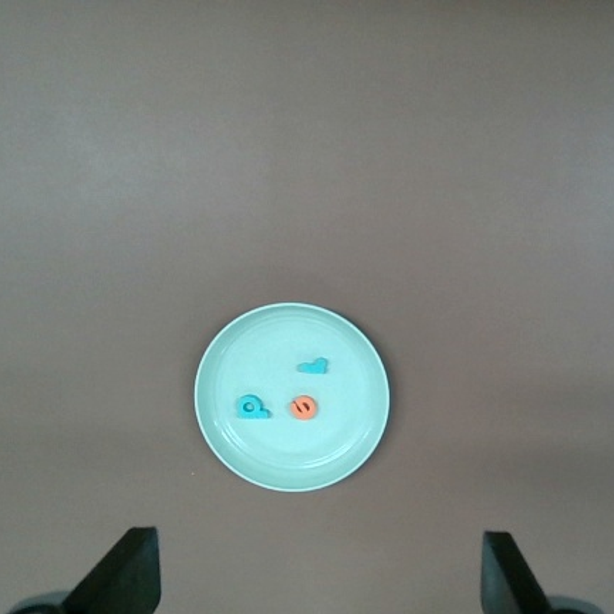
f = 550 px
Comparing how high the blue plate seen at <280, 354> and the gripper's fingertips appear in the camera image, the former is higher.
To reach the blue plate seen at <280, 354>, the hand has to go left.
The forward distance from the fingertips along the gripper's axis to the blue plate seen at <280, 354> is 41.0 cm.
